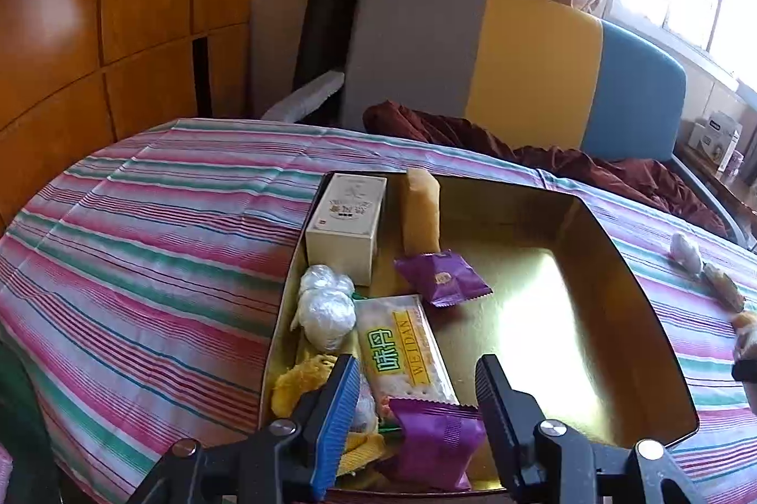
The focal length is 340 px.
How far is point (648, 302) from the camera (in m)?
0.234
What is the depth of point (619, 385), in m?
0.237
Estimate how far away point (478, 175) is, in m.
0.449
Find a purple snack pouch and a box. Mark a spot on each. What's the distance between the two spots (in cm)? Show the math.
Purple snack pouch: at (444, 278), depth ≈ 25.3 cm
Box: at (339, 236), depth ≈ 24.6 cm
Gap in the image plane ≈ 8.3 cm
Depth gap = 25.3 − 24.6 = 0.7 cm
Distance = √(gap in the image plane² + depth gap²) = √(8.3² + 0.7²) = 8.3 cm
